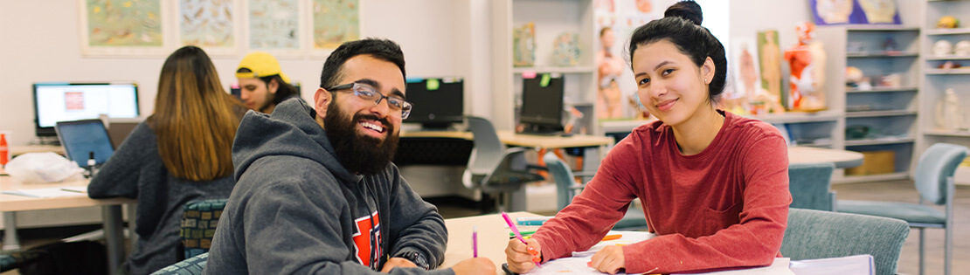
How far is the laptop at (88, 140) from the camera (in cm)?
359.2
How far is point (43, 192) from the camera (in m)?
2.795
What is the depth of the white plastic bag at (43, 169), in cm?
308.8
